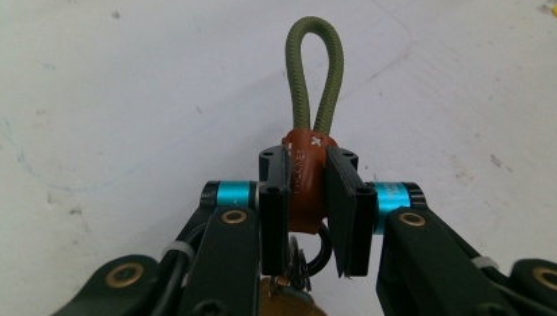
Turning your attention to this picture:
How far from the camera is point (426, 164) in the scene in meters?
0.190

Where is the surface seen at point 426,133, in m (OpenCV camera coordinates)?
(0.103, -0.017, 0.202)

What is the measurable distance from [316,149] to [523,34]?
0.296 metres

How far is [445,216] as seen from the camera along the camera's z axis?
0.175 m

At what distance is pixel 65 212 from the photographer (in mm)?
145

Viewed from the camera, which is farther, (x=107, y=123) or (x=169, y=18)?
(x=169, y=18)

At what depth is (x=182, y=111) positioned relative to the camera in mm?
181

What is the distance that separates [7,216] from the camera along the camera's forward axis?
0.140 meters

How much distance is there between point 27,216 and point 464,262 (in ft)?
0.589

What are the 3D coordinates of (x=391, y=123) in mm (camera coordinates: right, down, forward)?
(78, -24, 201)

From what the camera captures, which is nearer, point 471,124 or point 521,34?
point 471,124

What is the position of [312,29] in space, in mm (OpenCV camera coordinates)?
(17, -65, 148)

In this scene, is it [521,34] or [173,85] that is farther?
[521,34]

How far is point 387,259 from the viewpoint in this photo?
72mm

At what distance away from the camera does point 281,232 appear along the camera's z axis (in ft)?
0.258

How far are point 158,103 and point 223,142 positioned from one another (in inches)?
1.91

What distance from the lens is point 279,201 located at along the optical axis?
0.077 meters

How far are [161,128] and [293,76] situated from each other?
0.090 m

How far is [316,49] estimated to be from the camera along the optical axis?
8.78 inches

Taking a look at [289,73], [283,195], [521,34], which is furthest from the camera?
[521,34]

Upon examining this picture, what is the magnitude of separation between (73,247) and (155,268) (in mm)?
112

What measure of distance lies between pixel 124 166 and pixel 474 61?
0.278 metres

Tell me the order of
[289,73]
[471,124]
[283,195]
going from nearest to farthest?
[283,195] → [289,73] → [471,124]
